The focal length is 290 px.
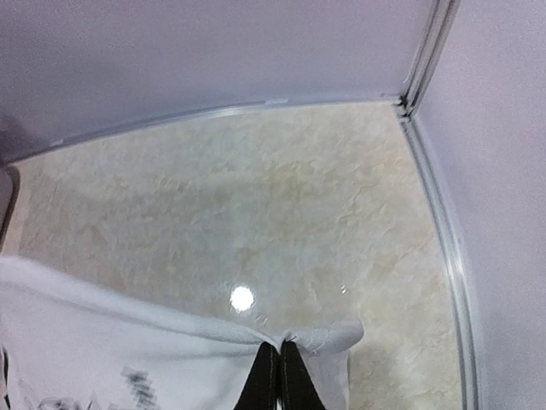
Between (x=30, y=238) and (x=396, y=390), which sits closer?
(x=396, y=390)

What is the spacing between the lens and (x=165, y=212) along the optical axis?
1.442 ft

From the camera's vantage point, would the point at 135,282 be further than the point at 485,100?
Yes

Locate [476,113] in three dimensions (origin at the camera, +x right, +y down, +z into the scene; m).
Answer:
(0.292, -0.131, 0.337)

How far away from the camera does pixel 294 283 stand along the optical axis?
38.1cm

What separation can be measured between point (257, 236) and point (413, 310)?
246 mm

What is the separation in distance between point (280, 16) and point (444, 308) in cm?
48.3

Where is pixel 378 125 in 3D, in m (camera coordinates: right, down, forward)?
(0.184, -0.138, 0.481)

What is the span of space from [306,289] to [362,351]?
0.11m

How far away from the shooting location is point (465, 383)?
301mm

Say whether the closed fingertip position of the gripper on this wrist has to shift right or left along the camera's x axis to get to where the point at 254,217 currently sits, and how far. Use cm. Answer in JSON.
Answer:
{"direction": "left", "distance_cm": 3.0}

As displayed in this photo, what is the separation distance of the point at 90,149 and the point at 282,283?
18.36 inches

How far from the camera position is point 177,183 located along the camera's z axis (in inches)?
18.09

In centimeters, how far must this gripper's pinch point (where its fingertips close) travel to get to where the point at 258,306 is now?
29.2

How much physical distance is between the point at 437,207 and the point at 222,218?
33.8 cm

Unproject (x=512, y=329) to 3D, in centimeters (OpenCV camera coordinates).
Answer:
(31.4, 16.5, 26.9)

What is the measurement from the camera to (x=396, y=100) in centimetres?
51.3

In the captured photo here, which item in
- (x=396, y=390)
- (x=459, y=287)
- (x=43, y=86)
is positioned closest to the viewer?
(x=396, y=390)

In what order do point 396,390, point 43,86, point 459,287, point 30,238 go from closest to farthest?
point 396,390 < point 459,287 < point 43,86 < point 30,238

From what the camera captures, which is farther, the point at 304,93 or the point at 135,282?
the point at 304,93

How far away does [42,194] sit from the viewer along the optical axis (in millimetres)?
479

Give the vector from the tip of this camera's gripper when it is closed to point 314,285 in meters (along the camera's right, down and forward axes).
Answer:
(0.052, 0.057, 0.285)

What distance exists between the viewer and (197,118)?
51.5cm

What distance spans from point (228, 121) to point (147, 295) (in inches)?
12.73

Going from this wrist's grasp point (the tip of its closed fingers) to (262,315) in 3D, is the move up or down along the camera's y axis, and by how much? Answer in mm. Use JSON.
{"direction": "down", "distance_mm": 94}

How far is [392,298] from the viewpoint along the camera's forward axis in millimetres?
362

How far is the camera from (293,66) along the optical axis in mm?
452
